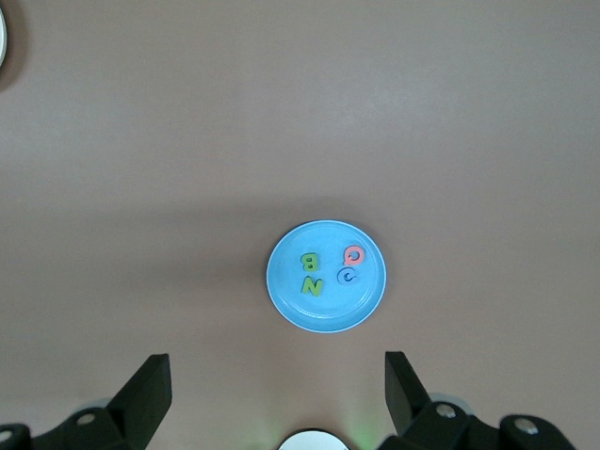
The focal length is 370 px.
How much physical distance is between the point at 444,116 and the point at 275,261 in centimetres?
35.5

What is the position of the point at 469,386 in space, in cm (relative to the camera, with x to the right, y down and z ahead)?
(31.3, 29.8, 66.4)

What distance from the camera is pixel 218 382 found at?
0.677 metres

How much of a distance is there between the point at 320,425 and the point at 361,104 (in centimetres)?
58.7

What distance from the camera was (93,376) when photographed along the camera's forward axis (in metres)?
0.682

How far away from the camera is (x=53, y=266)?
63.9cm

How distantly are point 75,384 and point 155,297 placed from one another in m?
0.248

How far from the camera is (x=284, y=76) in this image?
22.12 inches

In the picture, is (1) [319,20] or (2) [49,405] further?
(2) [49,405]

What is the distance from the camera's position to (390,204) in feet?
1.965

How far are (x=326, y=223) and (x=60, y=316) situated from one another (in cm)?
51.2

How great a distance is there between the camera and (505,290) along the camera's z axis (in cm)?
62.3

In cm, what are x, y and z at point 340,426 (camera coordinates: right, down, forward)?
(7.7, 38.6, 69.0)

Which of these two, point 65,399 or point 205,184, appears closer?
point 205,184

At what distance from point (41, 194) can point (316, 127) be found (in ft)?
1.557

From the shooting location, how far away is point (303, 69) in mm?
559

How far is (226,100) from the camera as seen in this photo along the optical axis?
572 millimetres

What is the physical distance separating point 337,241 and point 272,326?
19.4 cm

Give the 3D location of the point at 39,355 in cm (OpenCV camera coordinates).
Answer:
(-48.9, 24.4, 67.7)

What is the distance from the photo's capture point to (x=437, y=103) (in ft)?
1.849

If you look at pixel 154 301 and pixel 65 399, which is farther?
pixel 65 399
